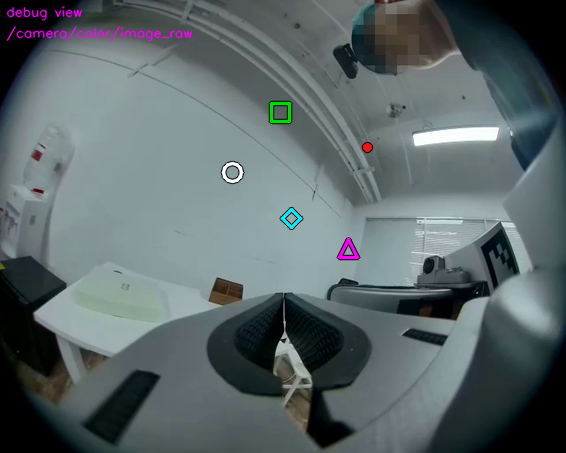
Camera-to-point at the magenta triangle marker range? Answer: 245 cm
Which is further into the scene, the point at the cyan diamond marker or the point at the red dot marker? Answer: the point at the red dot marker
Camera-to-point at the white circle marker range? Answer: 108 cm
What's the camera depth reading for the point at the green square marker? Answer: 137 cm
